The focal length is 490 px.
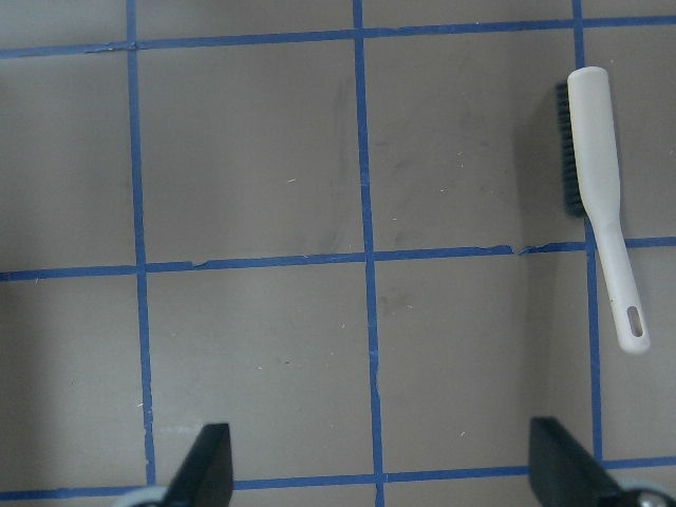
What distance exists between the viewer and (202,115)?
0.521m

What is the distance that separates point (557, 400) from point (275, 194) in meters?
0.374

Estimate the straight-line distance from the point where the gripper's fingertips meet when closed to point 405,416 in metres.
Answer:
0.388

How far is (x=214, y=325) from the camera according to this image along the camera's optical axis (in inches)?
20.66

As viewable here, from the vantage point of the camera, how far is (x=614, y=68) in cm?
52.0

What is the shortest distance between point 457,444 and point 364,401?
4.33 inches

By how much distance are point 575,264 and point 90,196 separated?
1.714 feet

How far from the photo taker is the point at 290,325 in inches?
20.66

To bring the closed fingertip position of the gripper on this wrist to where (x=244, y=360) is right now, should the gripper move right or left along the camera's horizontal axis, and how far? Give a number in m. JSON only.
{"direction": "left", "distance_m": 0.114}

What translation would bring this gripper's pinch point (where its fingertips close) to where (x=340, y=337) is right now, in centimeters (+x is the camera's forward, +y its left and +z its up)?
(36.5, 1.1, -3.0)

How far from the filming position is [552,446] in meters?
0.129

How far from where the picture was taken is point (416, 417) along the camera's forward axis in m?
0.526

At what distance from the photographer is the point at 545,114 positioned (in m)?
0.521

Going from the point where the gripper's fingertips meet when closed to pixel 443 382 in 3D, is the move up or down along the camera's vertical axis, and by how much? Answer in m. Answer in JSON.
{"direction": "down", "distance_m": 0.079}

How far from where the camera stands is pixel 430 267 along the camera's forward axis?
52.4cm

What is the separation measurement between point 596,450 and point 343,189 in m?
0.391

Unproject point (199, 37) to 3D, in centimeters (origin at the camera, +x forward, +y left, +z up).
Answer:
(52.0, 14.9, 23.1)

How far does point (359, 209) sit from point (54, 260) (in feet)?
1.084

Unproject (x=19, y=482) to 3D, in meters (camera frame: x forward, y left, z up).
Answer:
(0.527, 0.346, -0.246)

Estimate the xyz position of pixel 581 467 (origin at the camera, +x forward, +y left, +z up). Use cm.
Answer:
(11.6, -5.7, -5.0)

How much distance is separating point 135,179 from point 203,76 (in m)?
0.131

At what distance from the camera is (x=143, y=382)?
0.525m
